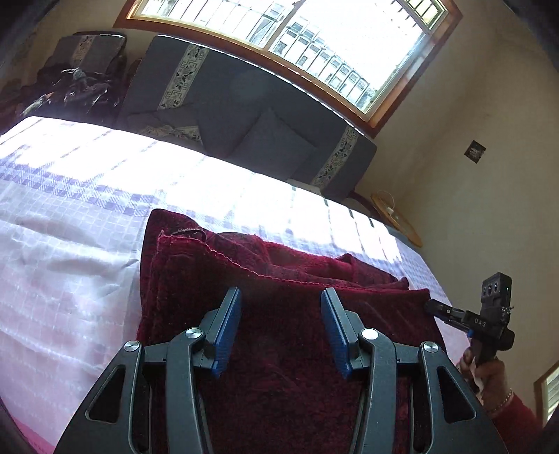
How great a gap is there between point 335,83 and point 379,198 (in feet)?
3.01

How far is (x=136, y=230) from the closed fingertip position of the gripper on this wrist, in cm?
17.0

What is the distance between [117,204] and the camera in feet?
0.65

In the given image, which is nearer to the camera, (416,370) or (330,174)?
(416,370)

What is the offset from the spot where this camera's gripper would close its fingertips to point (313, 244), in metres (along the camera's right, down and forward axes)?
(0.055, -0.020, 0.225)

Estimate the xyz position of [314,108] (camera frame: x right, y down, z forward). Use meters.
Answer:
(0.189, -0.691, 1.015)

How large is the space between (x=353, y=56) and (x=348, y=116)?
0.53 metres

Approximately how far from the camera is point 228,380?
0.393 feet

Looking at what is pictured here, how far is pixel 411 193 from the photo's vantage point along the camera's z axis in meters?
1.69

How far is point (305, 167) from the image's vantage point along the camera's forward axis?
120.8cm

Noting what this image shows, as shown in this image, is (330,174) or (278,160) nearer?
(278,160)

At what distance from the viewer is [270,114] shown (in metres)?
0.95

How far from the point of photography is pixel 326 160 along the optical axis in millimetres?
1219

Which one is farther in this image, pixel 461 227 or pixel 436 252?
pixel 436 252

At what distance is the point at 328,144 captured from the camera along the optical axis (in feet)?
3.81

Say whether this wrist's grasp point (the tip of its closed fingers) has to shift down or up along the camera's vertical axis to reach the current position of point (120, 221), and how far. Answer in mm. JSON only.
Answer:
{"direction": "up", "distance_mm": 50}

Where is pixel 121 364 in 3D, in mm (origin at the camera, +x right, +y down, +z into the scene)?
(-57, 46, 51)

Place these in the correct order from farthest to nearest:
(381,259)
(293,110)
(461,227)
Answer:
(461,227) → (293,110) → (381,259)

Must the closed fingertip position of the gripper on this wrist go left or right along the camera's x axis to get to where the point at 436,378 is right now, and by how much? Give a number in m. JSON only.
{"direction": "right", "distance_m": 0.053}

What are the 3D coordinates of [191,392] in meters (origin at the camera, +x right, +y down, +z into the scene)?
(-0.026, 0.046, 0.047)

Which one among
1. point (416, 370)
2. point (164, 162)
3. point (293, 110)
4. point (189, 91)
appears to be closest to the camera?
point (416, 370)

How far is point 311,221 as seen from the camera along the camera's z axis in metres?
0.41

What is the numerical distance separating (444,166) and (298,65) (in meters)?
1.44

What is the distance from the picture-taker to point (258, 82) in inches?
34.35

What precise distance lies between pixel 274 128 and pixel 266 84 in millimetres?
247

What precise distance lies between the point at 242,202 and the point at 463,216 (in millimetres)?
1742

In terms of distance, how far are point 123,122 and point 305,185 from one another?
3.555ft
